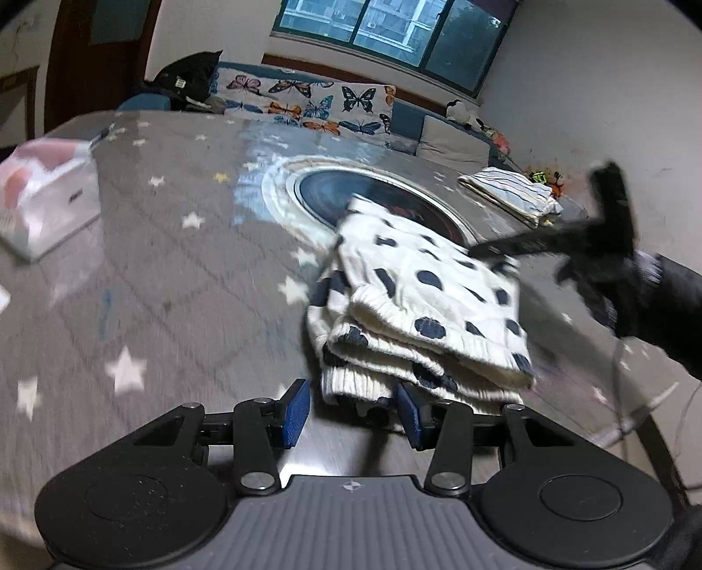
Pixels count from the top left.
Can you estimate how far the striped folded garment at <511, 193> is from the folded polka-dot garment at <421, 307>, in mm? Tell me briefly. Best guess: 603 millimetres.
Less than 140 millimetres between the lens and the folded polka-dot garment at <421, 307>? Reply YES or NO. NO
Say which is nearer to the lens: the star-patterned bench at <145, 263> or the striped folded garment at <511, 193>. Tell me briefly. The star-patterned bench.
